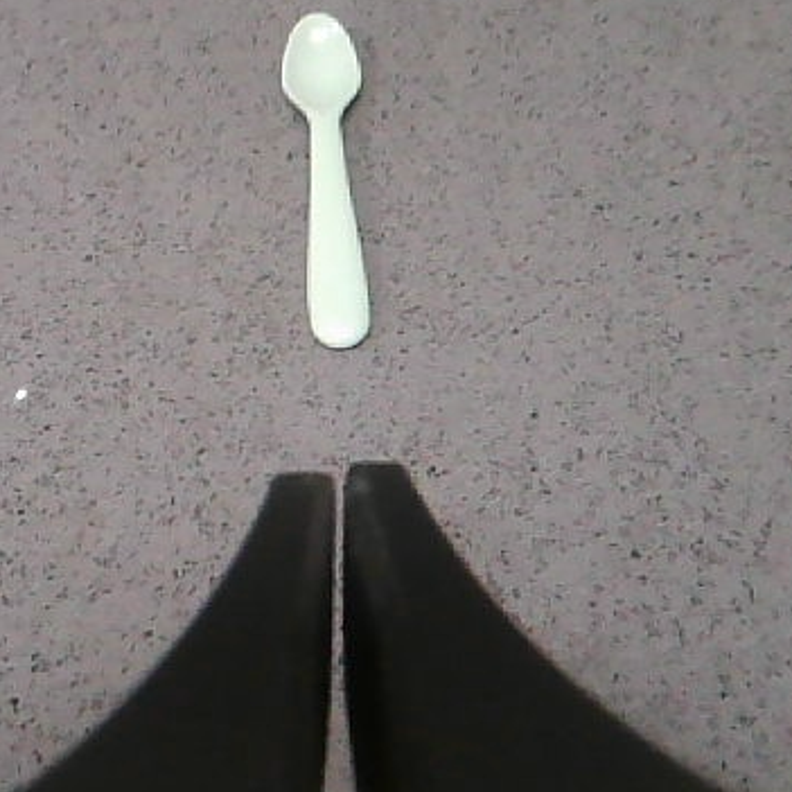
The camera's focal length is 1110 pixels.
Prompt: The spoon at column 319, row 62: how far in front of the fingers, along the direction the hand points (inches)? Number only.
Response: 14.0

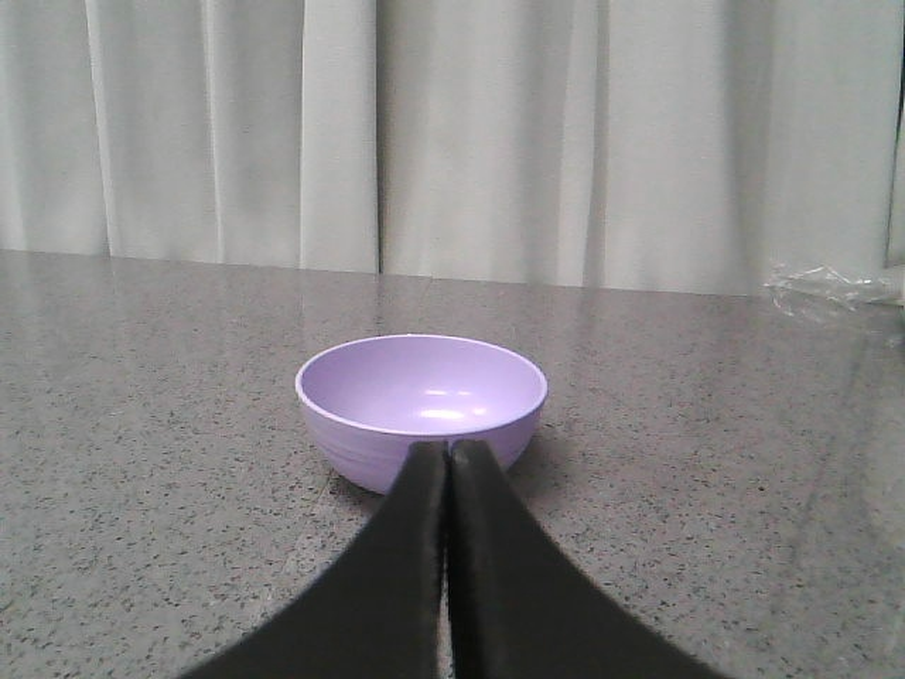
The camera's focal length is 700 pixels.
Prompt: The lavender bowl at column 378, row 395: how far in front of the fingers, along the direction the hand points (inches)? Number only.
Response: 10.8

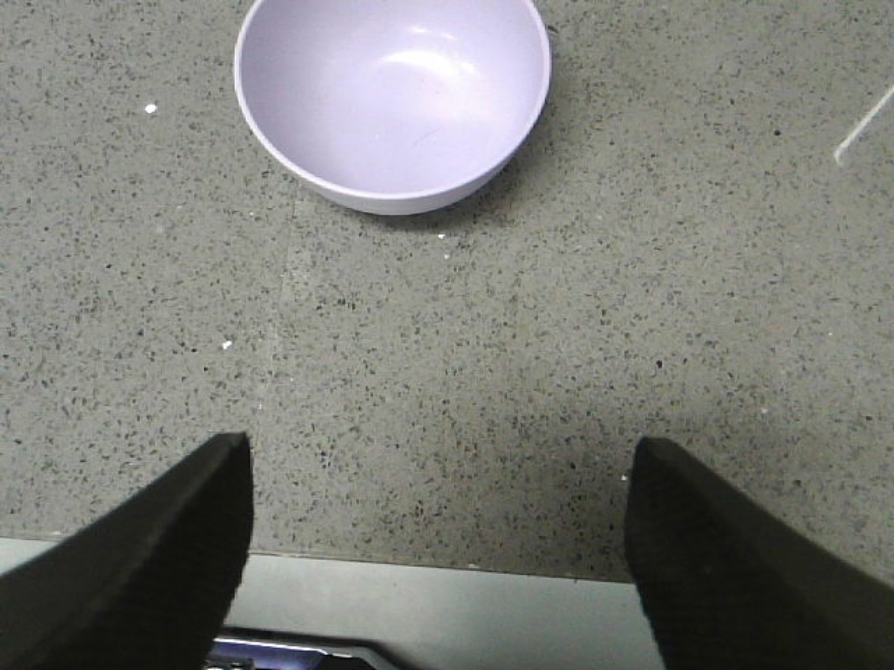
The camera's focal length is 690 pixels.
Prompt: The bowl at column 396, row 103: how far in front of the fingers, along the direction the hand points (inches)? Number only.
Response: 10.1

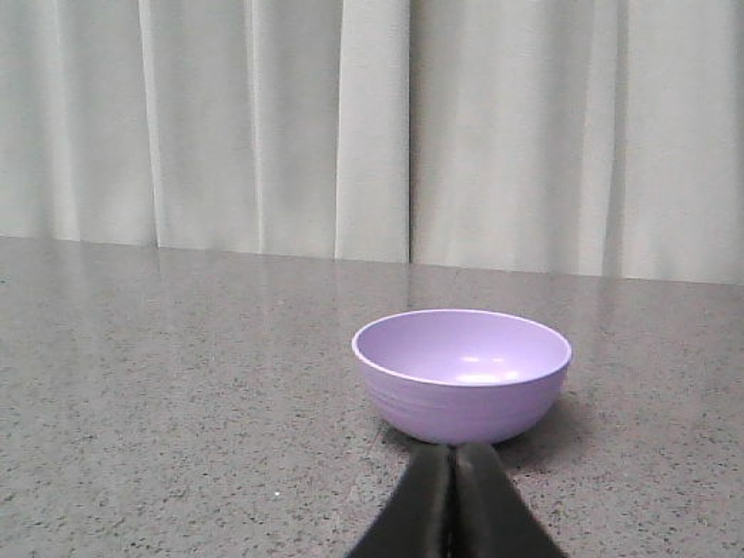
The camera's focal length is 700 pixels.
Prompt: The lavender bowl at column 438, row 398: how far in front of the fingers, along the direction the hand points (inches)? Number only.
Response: 9.0

